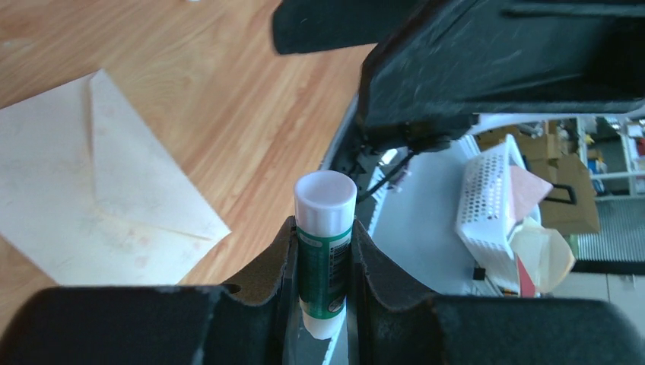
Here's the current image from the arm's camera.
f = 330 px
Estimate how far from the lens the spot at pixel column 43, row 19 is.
The spot at pixel column 43, row 19 sits about 218 millimetres away.
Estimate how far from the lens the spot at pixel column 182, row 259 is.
The spot at pixel column 182, row 259 sits about 268 millimetres away.
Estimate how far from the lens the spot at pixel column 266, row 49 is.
The spot at pixel column 266, row 49 sits about 362 millimetres away.
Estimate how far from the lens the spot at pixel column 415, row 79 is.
The spot at pixel column 415, row 79 sits about 69 millimetres away.
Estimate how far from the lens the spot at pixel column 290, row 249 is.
The spot at pixel column 290, row 249 sits about 106 millimetres away.
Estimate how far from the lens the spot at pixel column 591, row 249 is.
The spot at pixel column 591, row 249 sits about 3677 millimetres away.
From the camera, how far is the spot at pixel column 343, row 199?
100 millimetres, roughly.
